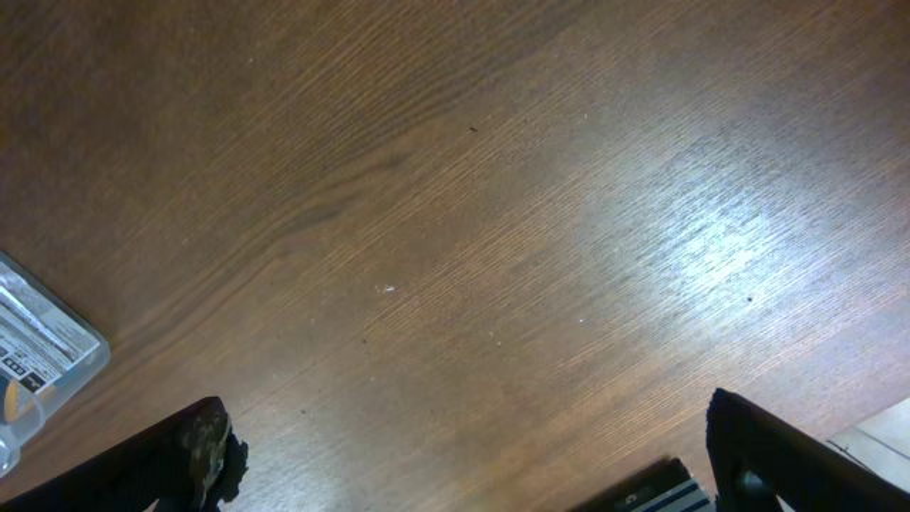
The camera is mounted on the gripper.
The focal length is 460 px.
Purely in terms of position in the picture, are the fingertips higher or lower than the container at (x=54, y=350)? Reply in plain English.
The fingertips are lower in the picture.
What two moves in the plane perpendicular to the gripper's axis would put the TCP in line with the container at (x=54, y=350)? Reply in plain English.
The gripper should go 0.243 m left and 0.098 m down.
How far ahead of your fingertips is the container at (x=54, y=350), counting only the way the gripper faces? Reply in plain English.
Approximately 0.156 m.
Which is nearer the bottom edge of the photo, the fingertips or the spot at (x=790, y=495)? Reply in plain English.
The spot at (x=790, y=495) is closer to the bottom edge than the fingertips.
